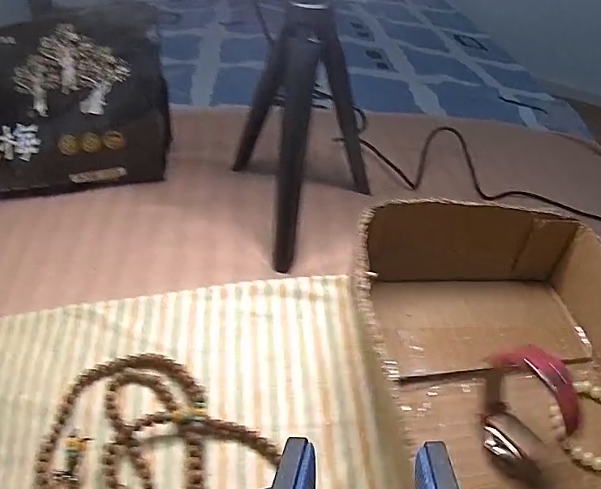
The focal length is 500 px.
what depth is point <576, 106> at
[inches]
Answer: 65.0 inches
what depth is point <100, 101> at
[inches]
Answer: 14.1 inches
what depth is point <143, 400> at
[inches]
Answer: 10.0 inches
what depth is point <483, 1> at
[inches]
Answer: 58.3 inches
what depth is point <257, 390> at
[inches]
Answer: 10.4 inches
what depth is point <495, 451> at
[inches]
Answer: 9.2 inches
